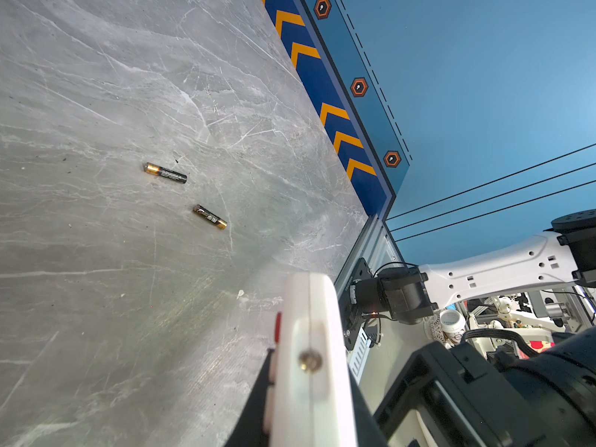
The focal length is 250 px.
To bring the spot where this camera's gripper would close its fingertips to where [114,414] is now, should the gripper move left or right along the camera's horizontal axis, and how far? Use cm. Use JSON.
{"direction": "left", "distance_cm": 14.8}

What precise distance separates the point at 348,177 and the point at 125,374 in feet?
1.95

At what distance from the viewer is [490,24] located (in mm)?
483

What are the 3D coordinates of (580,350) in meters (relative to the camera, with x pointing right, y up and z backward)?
(0.170, -0.071, -0.146)

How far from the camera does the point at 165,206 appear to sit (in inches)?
11.20

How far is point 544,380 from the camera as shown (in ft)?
0.45

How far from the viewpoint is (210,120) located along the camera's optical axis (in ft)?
1.21

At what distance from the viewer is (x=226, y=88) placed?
1.364 feet

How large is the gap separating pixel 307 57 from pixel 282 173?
15.52 inches

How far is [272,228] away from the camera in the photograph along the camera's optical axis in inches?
15.86

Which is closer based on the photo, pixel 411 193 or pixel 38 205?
pixel 38 205

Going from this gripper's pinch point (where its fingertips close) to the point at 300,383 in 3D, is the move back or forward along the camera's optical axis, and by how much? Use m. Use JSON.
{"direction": "back", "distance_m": 0.032}

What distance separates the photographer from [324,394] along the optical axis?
0.199 feet

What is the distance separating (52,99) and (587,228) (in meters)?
0.62

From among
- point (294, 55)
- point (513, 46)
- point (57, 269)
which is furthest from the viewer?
point (294, 55)

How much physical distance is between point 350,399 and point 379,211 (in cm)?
72.9

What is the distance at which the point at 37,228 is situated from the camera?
0.668 feet

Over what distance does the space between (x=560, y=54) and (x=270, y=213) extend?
61.3cm

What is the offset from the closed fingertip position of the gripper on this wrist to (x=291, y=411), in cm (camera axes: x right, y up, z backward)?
(-0.3, 0.8, 3.6)

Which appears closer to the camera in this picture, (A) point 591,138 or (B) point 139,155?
(B) point 139,155

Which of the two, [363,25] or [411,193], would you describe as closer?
[363,25]

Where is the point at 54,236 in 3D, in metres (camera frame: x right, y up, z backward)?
(-0.198, -0.010, -0.210)

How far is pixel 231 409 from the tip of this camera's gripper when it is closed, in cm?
23.9

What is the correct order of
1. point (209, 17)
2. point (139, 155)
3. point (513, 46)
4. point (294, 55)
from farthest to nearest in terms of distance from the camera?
1. point (294, 55)
2. point (513, 46)
3. point (209, 17)
4. point (139, 155)

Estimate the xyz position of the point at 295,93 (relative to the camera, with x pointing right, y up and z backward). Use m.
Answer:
(-0.005, 0.292, -0.595)

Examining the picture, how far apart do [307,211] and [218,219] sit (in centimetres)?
20.6

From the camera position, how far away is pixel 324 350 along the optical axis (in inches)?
2.69
